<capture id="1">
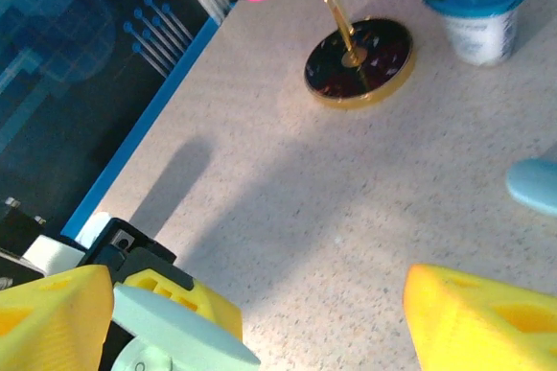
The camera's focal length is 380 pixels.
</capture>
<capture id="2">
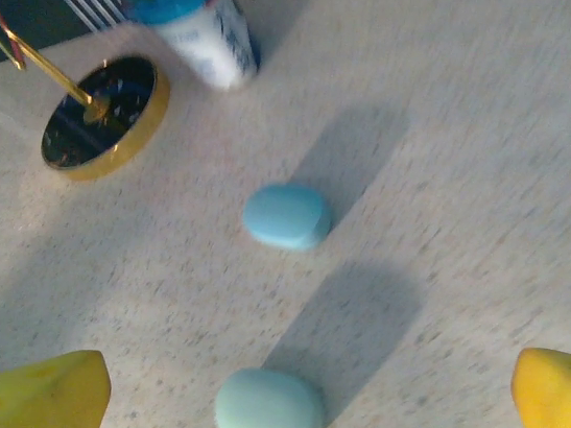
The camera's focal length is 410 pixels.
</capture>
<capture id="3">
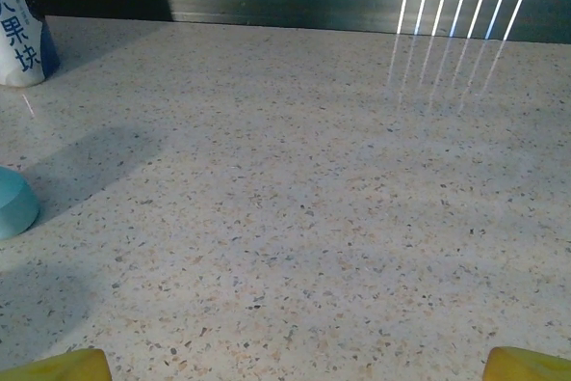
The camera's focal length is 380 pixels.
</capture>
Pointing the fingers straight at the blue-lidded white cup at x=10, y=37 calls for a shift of 226 millimeters left and 77 millimeters up.
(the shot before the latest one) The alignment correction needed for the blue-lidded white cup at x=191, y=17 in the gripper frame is 86 millimeters left and 73 millimeters up.
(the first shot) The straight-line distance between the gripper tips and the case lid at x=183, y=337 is 36 millimeters.
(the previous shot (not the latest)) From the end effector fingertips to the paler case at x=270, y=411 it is 137 millimeters.
